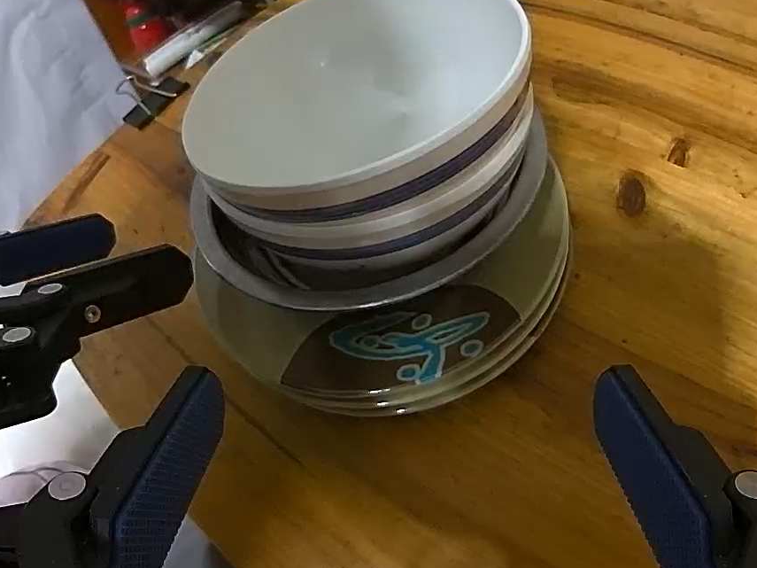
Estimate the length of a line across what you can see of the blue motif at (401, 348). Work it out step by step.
Physical size ≈ 4.9 cm
Opposite edges: (335, 348), (483, 348)
Size in the image = 483 - 335 = 148 px
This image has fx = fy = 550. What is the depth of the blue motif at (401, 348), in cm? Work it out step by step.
Depth = focal length * physical size / size in the image = 550 * 4.9 / 148 = 18.2 cm
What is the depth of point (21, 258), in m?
0.17
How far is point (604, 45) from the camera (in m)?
0.30
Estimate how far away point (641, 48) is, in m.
0.29
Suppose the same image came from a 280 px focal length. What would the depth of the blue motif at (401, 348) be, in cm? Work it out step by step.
Depth = focal length * physical size / size in the image = 280 * 4.9 / 148 = 9.3 cm
